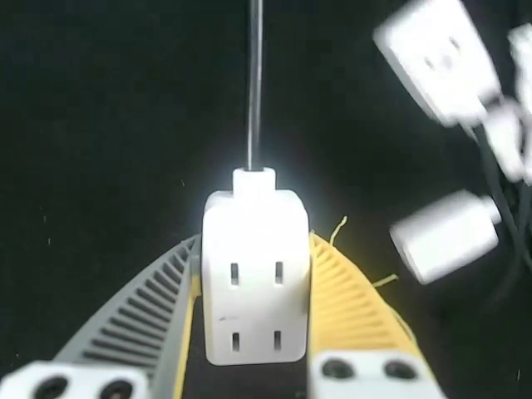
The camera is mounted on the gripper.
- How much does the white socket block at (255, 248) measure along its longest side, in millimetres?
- 62 millimetres
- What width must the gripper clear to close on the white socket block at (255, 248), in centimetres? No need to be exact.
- 3 centimetres
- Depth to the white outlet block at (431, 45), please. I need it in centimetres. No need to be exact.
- 17 centimetres
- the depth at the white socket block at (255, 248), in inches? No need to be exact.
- 4 inches
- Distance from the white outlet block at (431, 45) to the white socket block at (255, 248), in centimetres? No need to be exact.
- 13 centimetres
